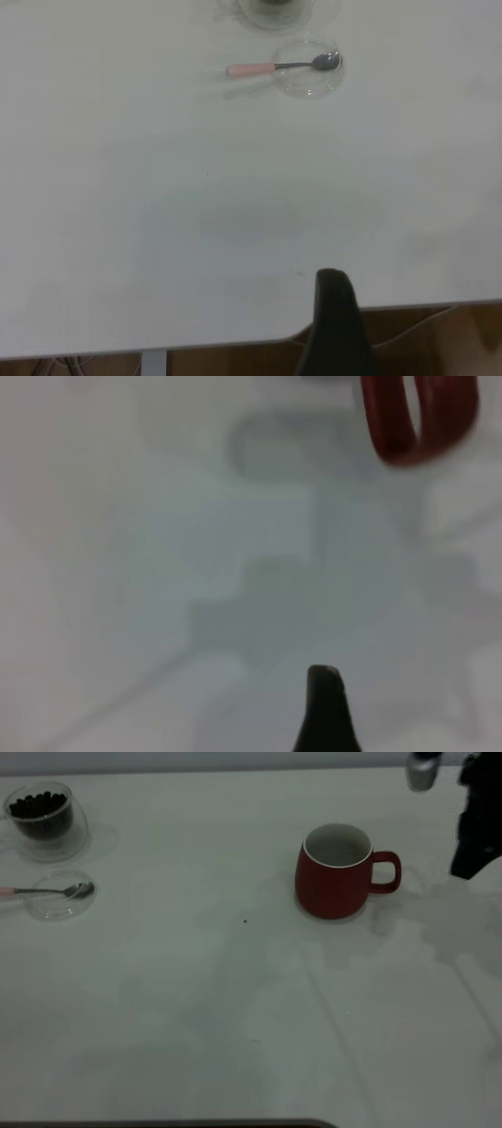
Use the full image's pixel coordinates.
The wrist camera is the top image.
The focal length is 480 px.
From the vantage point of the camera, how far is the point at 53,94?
559 mm

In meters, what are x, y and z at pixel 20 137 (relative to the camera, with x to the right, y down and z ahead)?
(-0.259, -0.063, 0.534)

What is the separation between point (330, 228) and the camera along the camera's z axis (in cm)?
48.2

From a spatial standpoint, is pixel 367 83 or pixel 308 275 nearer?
pixel 308 275

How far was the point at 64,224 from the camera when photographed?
1.601ft

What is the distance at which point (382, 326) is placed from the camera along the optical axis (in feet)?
3.839

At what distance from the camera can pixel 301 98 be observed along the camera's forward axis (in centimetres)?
55.2

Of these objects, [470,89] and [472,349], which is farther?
[472,349]

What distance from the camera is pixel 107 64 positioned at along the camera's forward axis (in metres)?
0.577

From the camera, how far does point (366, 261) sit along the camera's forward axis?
1.532ft

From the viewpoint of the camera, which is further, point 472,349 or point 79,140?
point 472,349

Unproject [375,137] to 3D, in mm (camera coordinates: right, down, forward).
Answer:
(131, -63, 529)

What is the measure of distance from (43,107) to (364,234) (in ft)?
1.258

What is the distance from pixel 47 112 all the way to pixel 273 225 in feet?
0.950

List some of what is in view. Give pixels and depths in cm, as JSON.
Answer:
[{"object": "spoon", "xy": [255, 70], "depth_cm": 56.9}]

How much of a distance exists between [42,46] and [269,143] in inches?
12.11

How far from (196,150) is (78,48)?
21.0 cm

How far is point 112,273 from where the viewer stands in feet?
1.525
